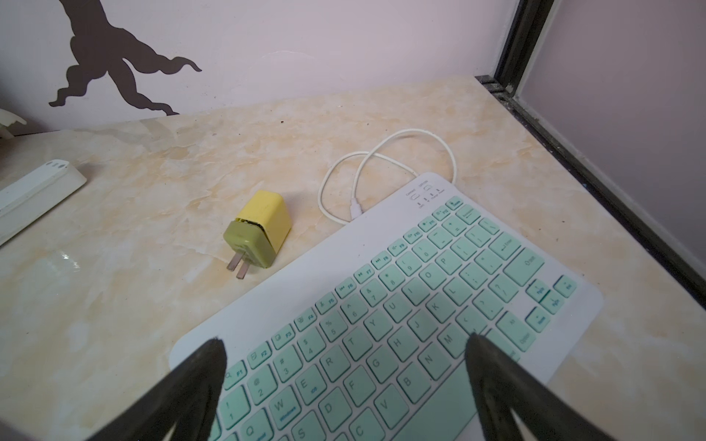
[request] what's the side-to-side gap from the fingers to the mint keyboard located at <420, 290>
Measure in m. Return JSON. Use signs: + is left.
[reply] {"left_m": -0.055}
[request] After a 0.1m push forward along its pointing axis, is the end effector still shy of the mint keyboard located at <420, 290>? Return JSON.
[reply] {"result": false}
